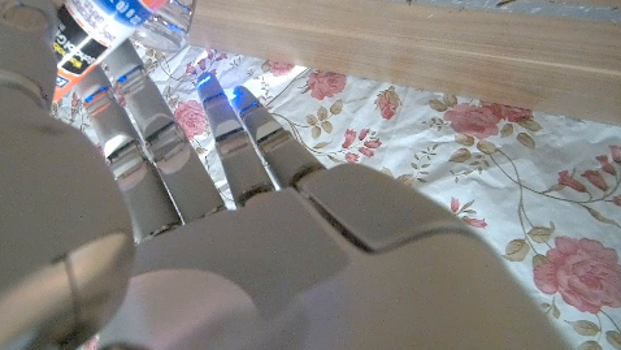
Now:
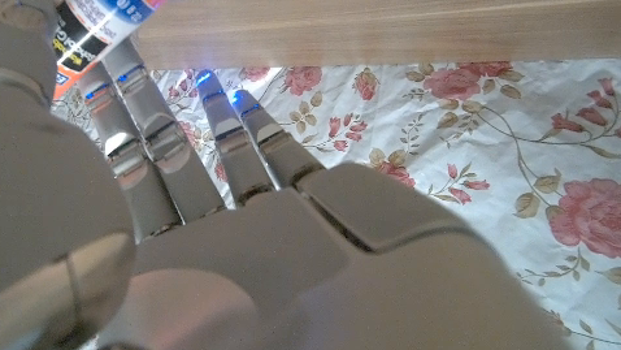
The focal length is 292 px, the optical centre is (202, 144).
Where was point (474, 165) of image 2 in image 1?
[477, 204]
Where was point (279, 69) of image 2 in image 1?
[304, 69]
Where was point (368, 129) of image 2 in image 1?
[381, 148]
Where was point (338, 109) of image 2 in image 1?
[356, 122]
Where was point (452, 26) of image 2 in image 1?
[495, 70]
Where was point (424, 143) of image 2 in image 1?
[433, 173]
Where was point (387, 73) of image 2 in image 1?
[411, 96]
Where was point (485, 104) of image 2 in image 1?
[499, 147]
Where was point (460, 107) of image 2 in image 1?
[475, 145]
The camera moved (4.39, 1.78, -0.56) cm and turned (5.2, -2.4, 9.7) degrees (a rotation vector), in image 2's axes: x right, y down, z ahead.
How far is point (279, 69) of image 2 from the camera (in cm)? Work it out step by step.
Same point in image 1: (304, 69)
Lens distortion: small
Without the rotation = (304, 69) rotated by (-5.2, 2.4, -9.7) degrees = (304, 79)
Shift in x = 304 - 279 = 25 px
Pixels from centre = 304 - 202 = 102 px
Depth = (focal length * move right - pixels from centre * move ahead) / shift = (292 * 4.39 - 102 * (-0.56)) / 25 = (1281.88 - (-57.12)) / 25 = 1339 / 25 = 53.6 cm
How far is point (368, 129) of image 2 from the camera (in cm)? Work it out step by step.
Same point in image 1: (381, 148)
Lens distortion: small
Without the rotation = (381, 148) rotated by (-5.2, 2.4, -9.7) degrees = (399, 143)
Shift in x = 399 - 368 = 31 px
Pixels from centre = 399 - 202 = 197 px
Depth = (focal length * move right - pixels from centre * move ahead) / shift = (292 * 4.39 - 197 * (-0.56)) / 31 = (1281.88 - (-110.32)) / 31 = 1392.2 / 31 = 44.9 cm
